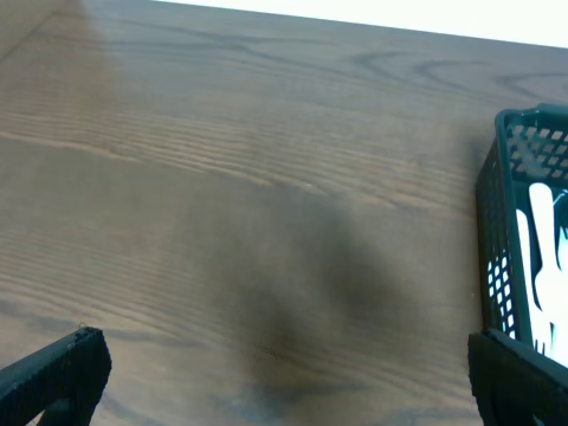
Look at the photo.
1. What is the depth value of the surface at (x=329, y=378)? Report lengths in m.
0.313 m.
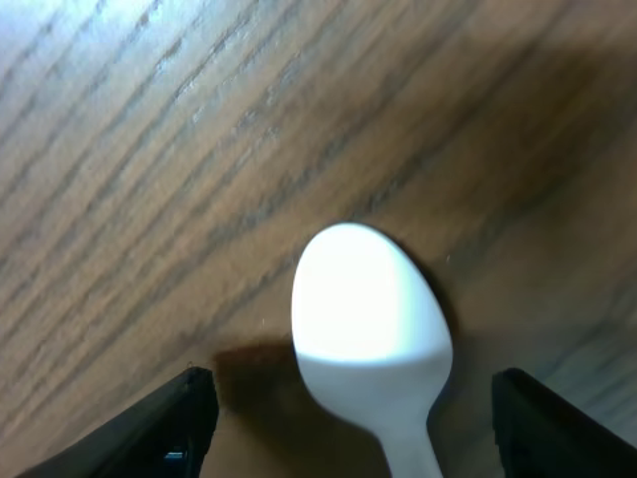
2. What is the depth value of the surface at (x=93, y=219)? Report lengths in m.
0.088 m.
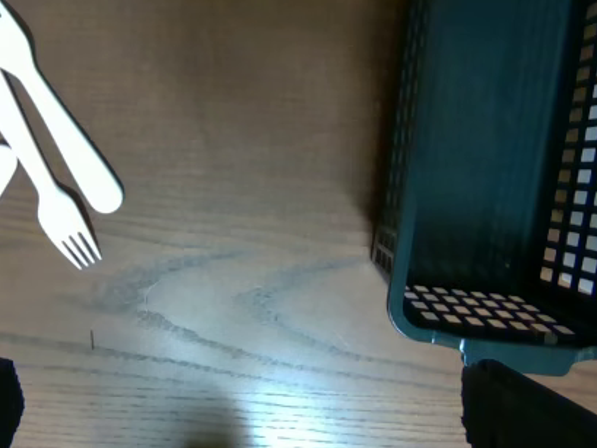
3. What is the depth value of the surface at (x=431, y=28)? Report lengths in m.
0.234 m.
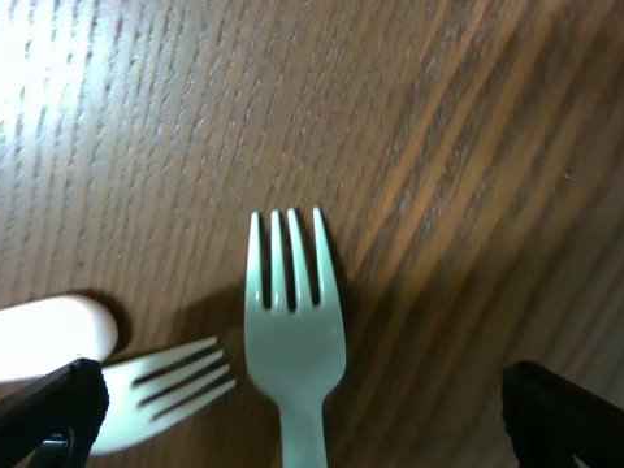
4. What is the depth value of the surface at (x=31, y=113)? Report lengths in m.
0.097 m.
